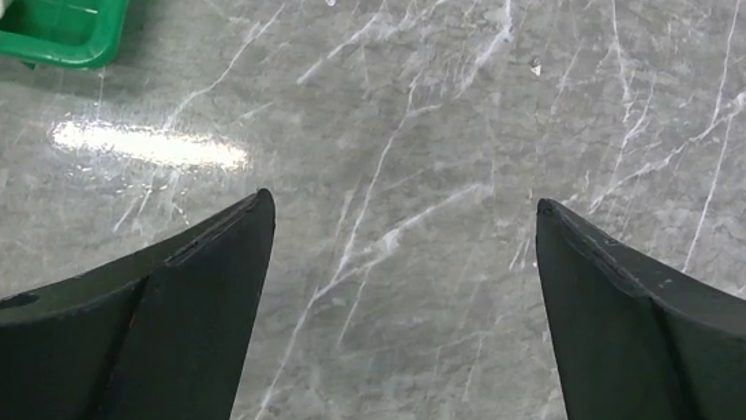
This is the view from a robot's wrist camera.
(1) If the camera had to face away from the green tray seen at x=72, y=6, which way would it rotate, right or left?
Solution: Right.
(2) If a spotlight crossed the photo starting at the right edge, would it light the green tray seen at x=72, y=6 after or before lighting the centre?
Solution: After.
